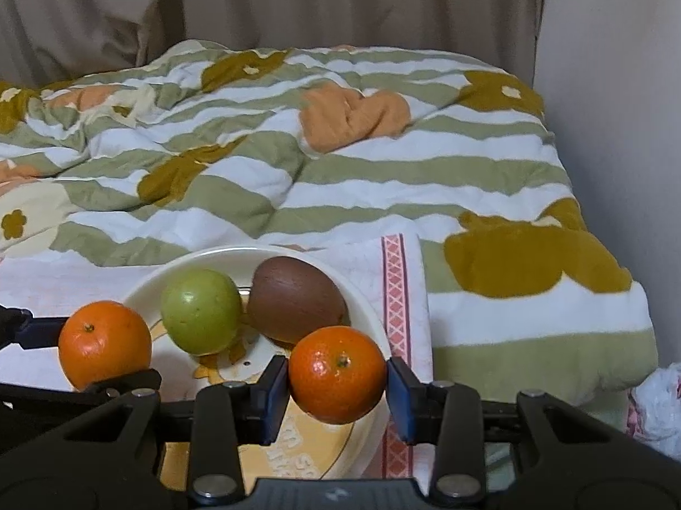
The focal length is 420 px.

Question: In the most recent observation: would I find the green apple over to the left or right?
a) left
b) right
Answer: a

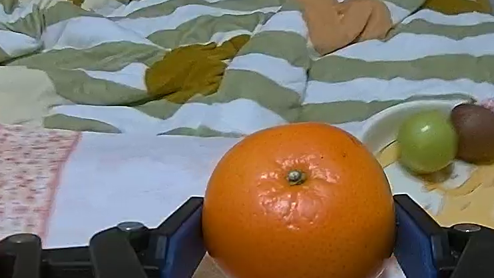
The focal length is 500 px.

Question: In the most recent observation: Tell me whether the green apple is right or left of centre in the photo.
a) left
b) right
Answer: b

